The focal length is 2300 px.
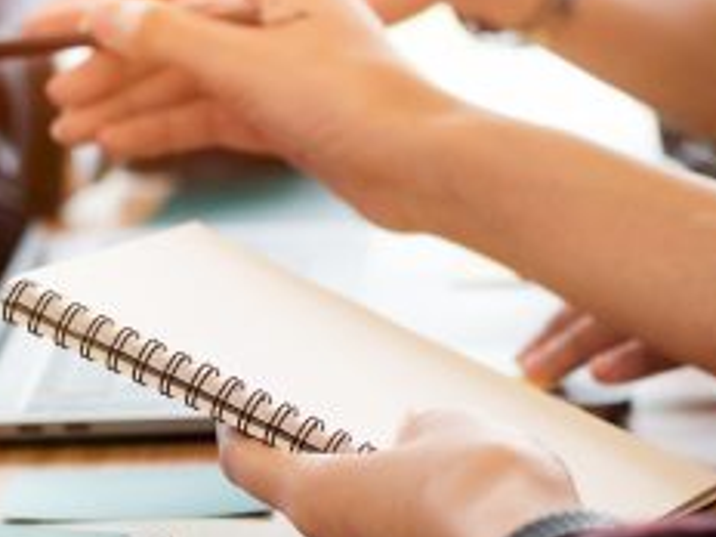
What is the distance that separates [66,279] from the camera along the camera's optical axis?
0.91m

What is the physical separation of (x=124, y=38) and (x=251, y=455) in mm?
334

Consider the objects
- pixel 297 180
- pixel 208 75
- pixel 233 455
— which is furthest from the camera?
pixel 297 180

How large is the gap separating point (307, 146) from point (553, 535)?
46 centimetres

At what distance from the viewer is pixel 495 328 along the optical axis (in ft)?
4.05

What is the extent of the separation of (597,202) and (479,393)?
0.51ft

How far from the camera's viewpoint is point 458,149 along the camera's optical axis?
1.10m

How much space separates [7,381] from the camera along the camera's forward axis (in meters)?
1.15

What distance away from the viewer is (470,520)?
744 millimetres

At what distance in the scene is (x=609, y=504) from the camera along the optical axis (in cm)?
91

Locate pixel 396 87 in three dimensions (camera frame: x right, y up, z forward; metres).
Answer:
(0.02, 0.09, 1.12)

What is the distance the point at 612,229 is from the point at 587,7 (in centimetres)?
36

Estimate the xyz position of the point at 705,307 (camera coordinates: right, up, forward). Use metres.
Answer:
(0.16, -0.02, 1.08)

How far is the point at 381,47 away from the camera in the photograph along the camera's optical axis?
1128mm

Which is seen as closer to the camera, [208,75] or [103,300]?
[103,300]

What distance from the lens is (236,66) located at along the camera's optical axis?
1.12 m

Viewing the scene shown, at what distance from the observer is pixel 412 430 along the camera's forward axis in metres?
0.83

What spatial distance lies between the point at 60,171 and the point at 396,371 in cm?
62

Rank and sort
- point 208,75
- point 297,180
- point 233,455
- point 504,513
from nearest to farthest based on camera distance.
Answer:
point 504,513 → point 233,455 → point 208,75 → point 297,180

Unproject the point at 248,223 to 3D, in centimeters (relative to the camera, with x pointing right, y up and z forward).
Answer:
(-7, 3, 149)

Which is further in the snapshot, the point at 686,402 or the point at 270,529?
the point at 686,402

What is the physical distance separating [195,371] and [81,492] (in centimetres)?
15

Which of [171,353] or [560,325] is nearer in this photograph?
[171,353]
